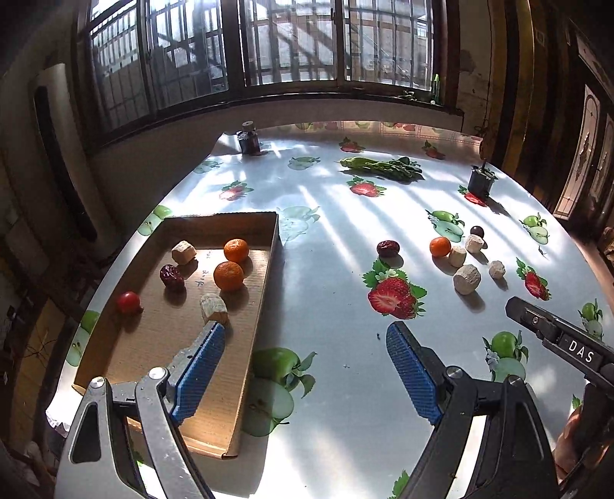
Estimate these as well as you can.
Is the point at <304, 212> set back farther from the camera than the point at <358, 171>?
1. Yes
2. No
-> 2
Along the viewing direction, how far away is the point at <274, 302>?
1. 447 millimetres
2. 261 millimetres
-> 2
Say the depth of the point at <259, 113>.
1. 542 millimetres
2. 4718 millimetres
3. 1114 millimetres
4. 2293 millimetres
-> 3
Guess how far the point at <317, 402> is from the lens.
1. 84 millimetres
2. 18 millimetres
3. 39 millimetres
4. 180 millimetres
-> 4
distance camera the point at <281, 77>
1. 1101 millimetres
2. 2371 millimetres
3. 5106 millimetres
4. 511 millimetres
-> 1
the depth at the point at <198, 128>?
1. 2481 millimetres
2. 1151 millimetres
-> 2
